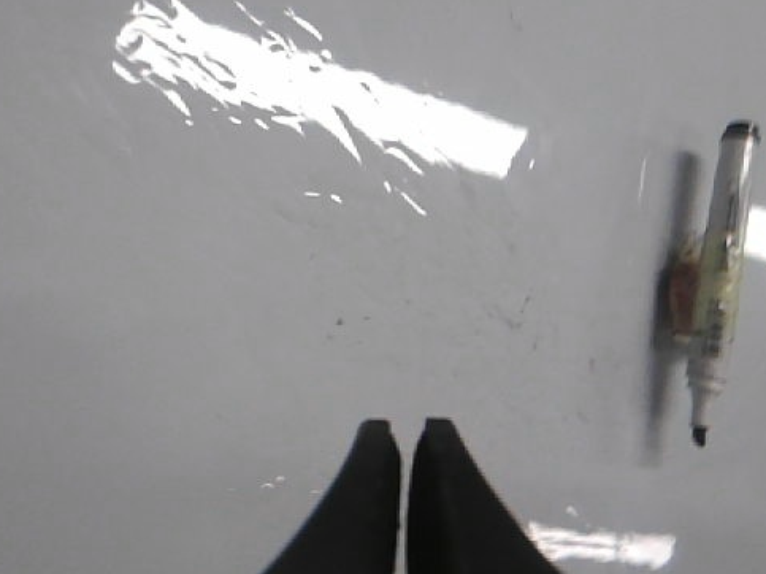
Q: Side offset from my fingertips to the marker seen at x=717, y=297?
[a] right by 121 mm [b] left by 121 mm
A: a
